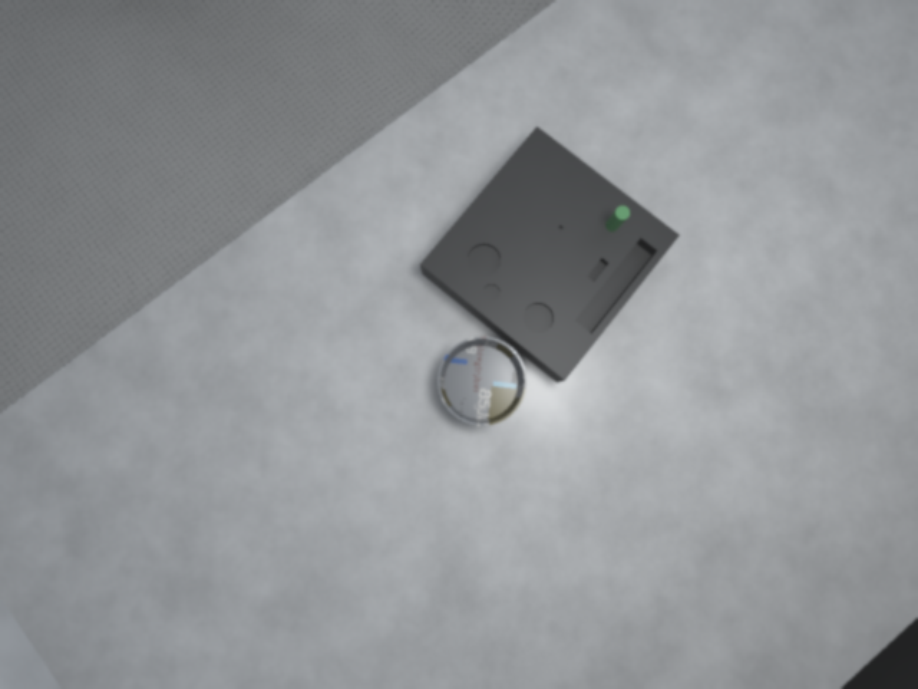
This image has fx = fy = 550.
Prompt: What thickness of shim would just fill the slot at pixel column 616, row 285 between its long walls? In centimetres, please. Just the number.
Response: 2.2

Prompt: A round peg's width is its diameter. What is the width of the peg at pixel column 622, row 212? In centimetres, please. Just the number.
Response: 1.4

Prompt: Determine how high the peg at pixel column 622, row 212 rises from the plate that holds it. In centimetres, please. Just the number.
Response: 3.7

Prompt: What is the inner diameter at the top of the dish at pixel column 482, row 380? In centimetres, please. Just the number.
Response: 8.6

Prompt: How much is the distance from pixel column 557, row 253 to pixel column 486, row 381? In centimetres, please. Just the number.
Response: 15.3

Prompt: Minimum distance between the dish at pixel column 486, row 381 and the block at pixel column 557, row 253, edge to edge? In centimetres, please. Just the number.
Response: 0.7

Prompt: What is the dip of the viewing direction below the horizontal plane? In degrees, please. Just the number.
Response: 83

